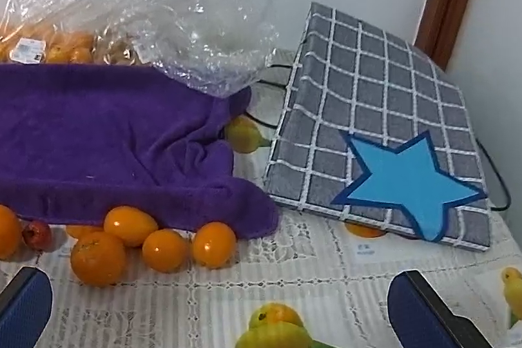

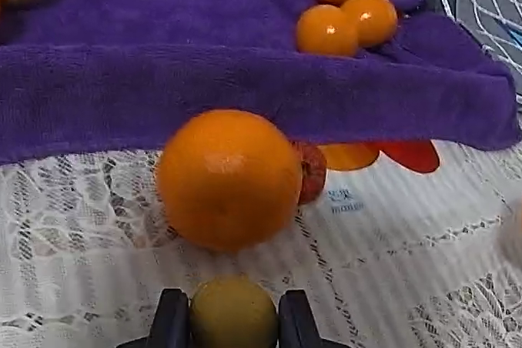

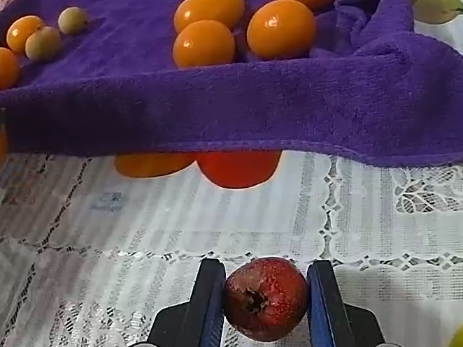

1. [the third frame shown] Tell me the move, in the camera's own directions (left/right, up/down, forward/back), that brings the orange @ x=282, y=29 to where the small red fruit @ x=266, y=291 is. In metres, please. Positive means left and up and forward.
(0.008, -0.098, -0.099)
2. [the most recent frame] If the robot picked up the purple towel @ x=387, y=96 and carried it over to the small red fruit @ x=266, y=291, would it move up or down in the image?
down
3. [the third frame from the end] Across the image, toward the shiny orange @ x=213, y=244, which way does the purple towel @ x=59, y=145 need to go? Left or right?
right
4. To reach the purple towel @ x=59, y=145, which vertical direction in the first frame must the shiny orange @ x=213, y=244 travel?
up
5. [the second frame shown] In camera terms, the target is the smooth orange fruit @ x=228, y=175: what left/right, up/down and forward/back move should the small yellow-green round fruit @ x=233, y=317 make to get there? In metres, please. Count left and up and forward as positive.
(0.001, 0.034, 0.015)
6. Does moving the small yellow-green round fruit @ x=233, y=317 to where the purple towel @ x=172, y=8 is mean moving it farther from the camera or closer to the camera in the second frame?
farther
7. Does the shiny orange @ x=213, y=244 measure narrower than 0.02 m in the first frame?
No.
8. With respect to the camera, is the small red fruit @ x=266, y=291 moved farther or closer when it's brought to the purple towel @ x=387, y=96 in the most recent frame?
farther
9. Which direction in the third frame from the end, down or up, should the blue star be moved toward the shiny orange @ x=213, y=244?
down
